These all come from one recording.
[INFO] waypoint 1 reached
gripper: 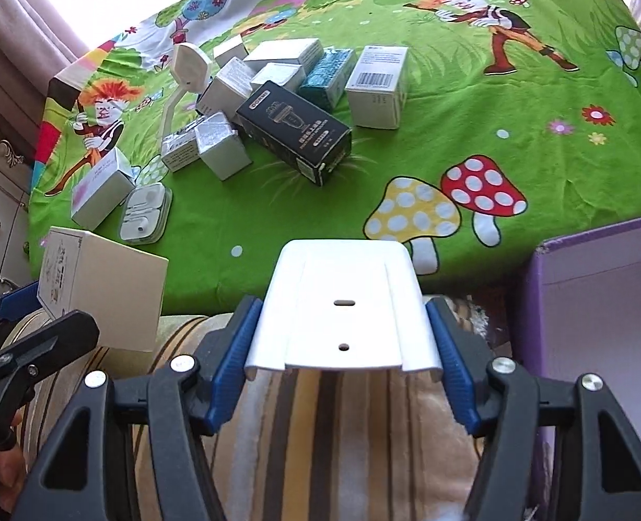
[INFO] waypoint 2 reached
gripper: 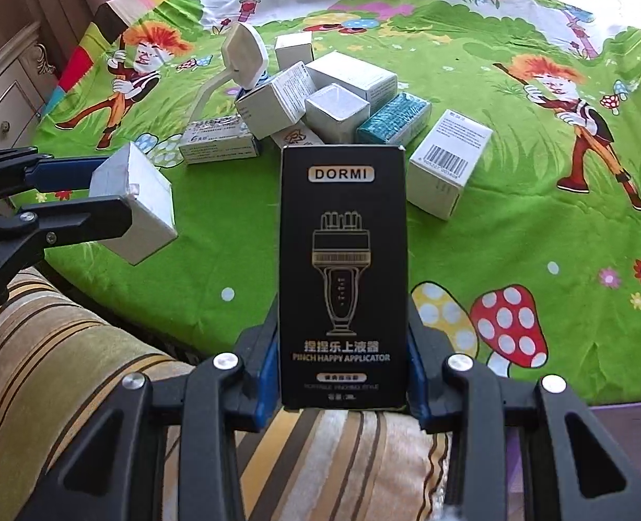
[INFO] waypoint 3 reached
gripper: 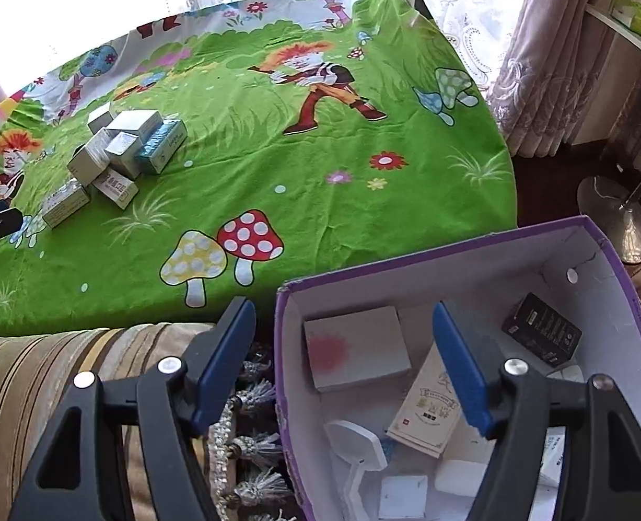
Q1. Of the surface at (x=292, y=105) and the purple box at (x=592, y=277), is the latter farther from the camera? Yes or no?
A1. No.

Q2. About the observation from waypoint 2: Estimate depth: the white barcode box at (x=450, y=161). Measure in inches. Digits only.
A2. 7.3

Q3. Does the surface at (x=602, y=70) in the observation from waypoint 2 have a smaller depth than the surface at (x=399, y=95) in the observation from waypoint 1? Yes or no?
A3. No.

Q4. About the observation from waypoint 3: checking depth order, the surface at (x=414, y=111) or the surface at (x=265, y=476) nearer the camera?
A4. surface at (x=265, y=476)

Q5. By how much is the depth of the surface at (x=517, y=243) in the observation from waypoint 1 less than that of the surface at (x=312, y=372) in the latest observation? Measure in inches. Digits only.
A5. 4.2

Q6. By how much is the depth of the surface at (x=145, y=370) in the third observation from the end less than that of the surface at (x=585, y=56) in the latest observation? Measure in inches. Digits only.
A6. 15.8

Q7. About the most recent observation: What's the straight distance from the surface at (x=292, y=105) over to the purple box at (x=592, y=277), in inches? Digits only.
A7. 15.5

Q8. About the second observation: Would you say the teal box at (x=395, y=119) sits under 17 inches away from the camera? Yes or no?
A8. Yes.

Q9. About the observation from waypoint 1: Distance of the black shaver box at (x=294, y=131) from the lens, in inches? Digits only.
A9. 8.2

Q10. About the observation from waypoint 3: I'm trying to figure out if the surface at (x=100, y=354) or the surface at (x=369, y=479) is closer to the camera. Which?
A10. surface at (x=100, y=354)

